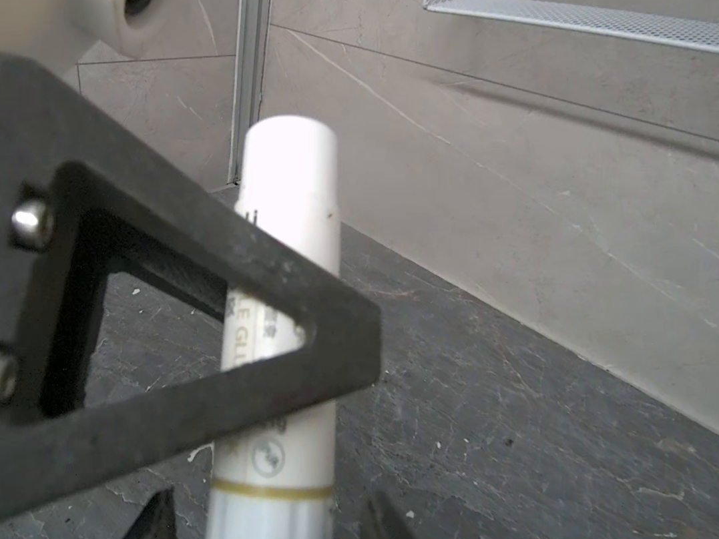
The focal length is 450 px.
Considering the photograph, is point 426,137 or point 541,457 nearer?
point 541,457

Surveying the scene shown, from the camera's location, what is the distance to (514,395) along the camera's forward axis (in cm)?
46.9

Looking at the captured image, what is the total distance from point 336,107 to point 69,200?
642 mm

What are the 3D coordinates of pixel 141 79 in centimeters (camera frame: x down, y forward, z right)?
(-25.8, 59.2, -31.6)

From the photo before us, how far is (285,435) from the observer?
8.2 cm

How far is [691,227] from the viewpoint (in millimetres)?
487

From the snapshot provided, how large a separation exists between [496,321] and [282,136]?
497 mm

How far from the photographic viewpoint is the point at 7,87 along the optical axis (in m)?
0.056

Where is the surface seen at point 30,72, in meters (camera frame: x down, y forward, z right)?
(-0.028, 0.059, -0.050)

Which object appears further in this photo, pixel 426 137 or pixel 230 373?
pixel 426 137

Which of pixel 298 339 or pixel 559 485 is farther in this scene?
pixel 559 485

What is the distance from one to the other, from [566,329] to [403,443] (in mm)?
279

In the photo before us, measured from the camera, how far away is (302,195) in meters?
0.097

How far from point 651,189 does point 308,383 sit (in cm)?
50.9

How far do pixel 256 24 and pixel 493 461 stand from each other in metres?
0.653

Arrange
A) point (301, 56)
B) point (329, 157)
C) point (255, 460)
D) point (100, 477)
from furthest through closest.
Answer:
point (301, 56) → point (329, 157) → point (255, 460) → point (100, 477)

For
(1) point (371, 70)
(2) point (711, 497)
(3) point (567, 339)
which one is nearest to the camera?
(2) point (711, 497)

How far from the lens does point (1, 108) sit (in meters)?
0.055

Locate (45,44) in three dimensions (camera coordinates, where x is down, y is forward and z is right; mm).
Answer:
(-52, 95, -77)

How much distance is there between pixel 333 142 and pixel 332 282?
37mm

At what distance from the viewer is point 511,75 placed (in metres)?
0.530

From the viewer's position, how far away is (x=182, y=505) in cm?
29.8

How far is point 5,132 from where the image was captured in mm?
55
